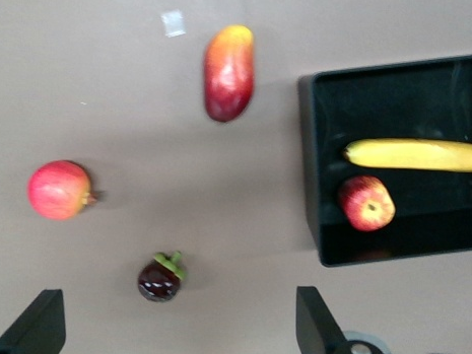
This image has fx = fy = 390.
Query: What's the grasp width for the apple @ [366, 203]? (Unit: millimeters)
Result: 63 mm
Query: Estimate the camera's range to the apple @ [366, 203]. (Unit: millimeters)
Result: 509 mm
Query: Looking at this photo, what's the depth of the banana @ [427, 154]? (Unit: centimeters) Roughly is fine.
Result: 51 cm
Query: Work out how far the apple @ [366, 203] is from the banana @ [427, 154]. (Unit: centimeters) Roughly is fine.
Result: 10 cm
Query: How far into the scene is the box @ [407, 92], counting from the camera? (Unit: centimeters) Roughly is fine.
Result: 54 cm
